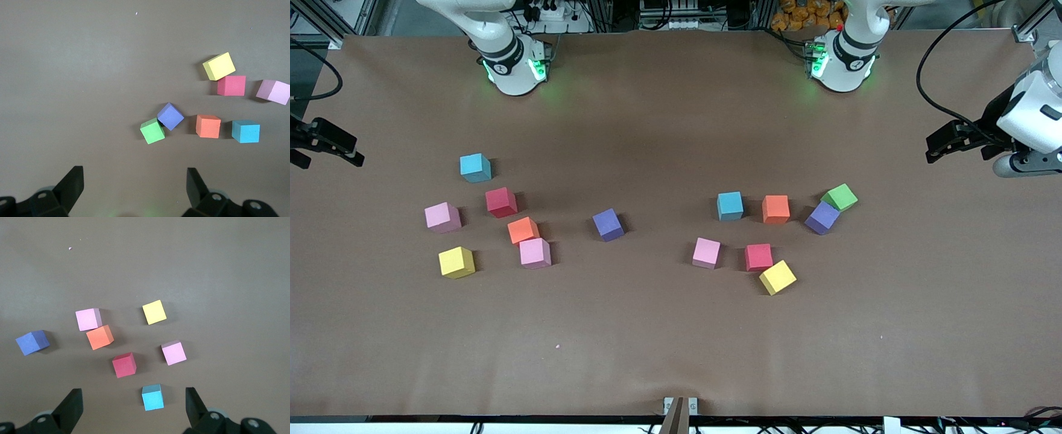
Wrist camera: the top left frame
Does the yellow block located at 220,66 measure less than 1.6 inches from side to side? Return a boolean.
false
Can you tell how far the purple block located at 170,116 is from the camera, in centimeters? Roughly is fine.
The depth is 55 centimeters.
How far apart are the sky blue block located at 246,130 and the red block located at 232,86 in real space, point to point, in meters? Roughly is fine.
It comes to 0.15 meters.
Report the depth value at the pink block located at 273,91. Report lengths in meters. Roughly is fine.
Depth: 0.52 meters.
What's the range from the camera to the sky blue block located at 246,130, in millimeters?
I'd estimate 548 millimeters.
